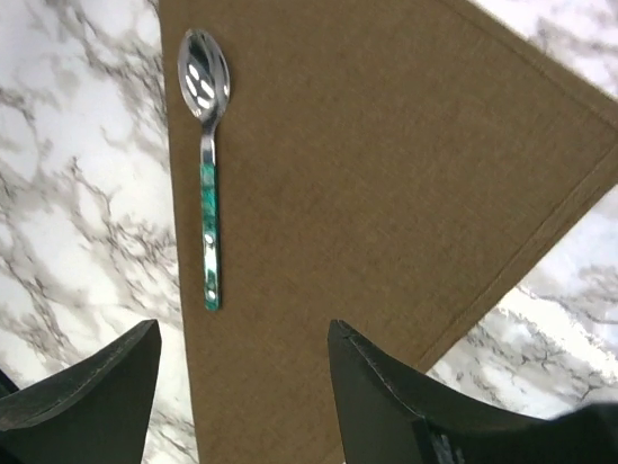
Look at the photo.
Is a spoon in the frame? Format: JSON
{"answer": true}

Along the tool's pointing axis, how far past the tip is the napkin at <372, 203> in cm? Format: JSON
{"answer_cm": 16.2}

